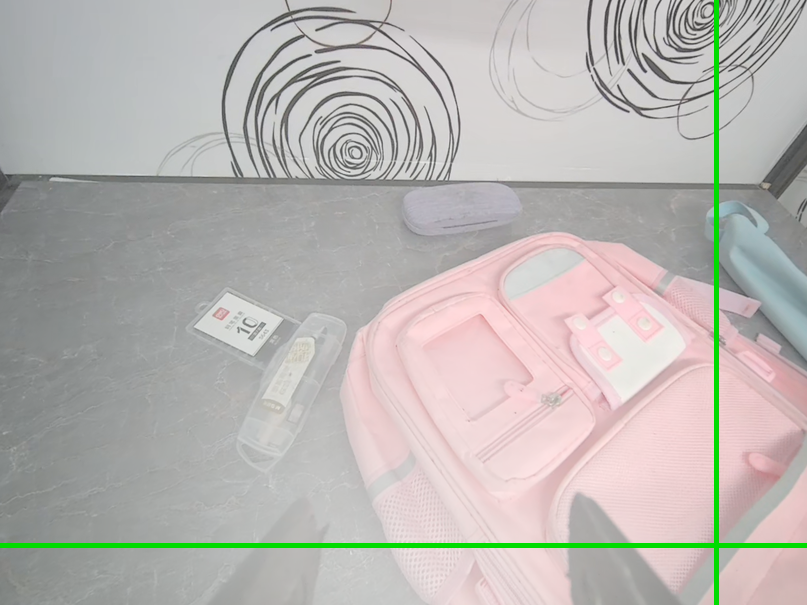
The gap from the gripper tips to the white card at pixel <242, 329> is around 37.7 cm.
